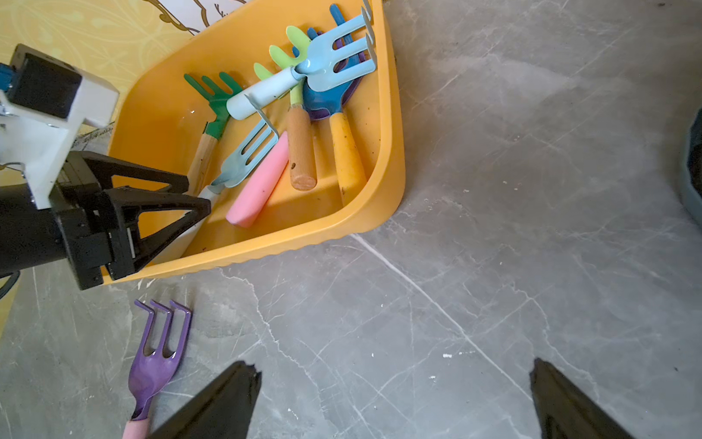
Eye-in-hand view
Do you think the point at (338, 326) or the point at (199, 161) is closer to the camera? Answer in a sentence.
The point at (338, 326) is closest.

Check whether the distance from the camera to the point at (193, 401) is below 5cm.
no

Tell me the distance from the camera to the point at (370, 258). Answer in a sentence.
I'd estimate 24.5cm.

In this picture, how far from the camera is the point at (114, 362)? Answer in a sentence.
The camera is 37.9cm from the point at (114, 362).

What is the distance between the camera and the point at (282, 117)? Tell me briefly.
34.1cm.

